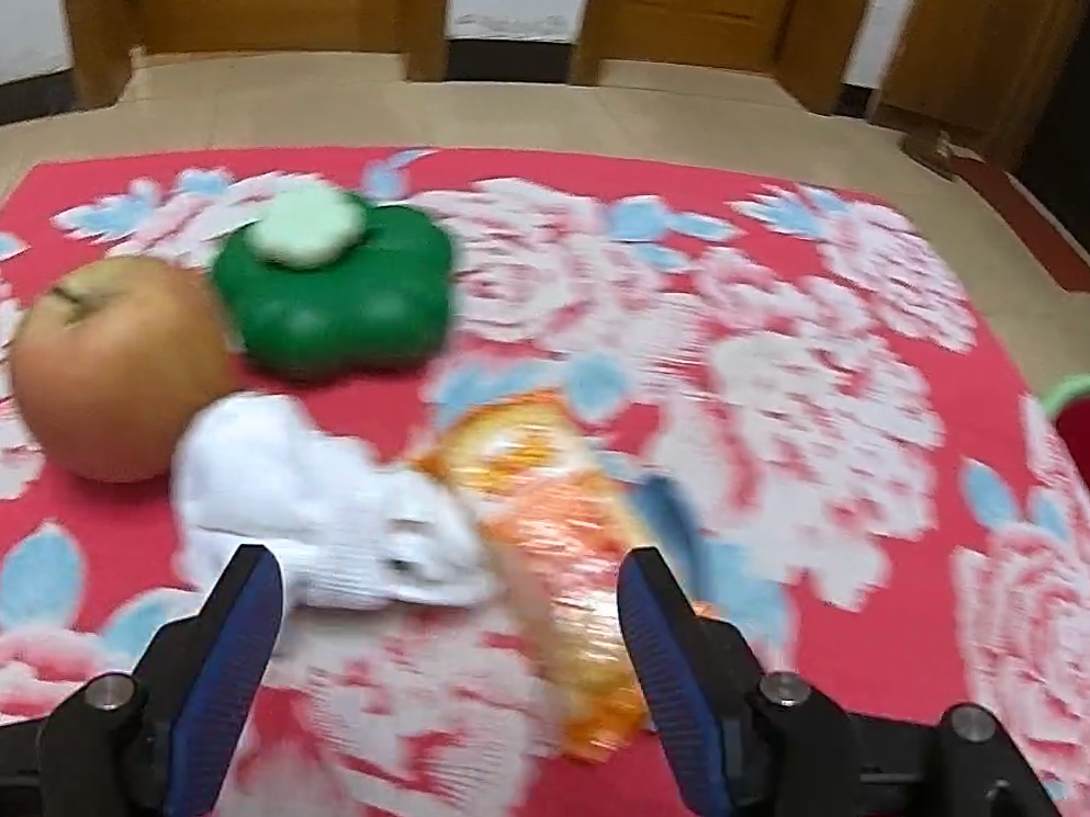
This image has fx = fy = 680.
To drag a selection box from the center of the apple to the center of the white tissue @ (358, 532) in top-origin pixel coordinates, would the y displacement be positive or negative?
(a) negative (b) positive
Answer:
(b)
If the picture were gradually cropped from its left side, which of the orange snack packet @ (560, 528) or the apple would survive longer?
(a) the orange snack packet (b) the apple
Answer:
(a)
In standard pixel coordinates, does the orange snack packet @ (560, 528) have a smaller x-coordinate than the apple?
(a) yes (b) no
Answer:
(b)
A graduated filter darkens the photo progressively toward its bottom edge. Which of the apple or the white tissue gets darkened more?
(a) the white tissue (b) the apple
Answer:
(a)
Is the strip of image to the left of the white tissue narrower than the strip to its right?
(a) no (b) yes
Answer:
(b)
